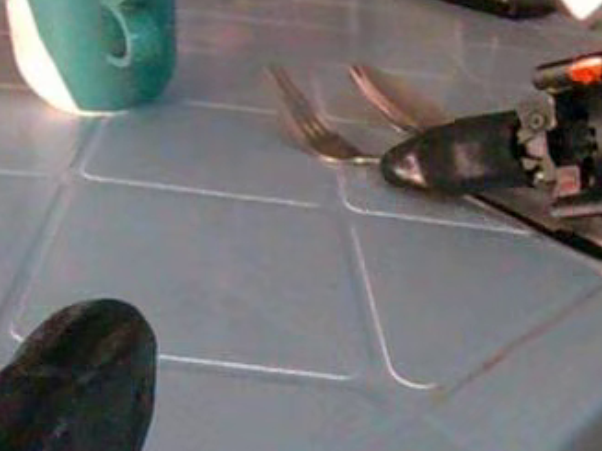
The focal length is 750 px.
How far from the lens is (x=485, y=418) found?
0.614 ft

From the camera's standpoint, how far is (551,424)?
186 mm

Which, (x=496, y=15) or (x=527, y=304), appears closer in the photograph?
(x=527, y=304)

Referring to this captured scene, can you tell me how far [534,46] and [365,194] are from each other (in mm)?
329

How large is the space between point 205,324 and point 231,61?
279 mm

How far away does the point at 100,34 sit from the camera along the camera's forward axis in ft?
1.112

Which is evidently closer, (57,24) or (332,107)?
(57,24)

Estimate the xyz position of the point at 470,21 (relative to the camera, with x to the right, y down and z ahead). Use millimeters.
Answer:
(143, -171, 642)

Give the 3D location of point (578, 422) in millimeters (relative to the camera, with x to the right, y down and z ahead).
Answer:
(73, 51, 187)

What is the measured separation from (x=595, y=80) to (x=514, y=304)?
7.9 centimetres

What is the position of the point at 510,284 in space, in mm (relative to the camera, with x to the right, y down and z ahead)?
(71, 20, 249)

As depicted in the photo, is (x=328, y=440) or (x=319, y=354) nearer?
(x=328, y=440)

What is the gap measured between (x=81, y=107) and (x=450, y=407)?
241 millimetres

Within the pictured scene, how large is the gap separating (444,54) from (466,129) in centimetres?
25.2

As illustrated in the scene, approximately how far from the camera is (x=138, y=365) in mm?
95

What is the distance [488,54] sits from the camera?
1.752 feet

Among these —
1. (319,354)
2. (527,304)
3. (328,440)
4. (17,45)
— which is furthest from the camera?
(17,45)

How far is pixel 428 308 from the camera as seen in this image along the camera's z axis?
0.233 meters

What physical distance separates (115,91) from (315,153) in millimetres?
98

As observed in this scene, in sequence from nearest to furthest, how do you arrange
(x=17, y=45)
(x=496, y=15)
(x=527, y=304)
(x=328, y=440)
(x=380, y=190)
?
(x=328, y=440) → (x=527, y=304) → (x=380, y=190) → (x=17, y=45) → (x=496, y=15)

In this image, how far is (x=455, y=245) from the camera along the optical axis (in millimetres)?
271

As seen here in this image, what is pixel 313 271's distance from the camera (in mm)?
248

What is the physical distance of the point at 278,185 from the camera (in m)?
0.308
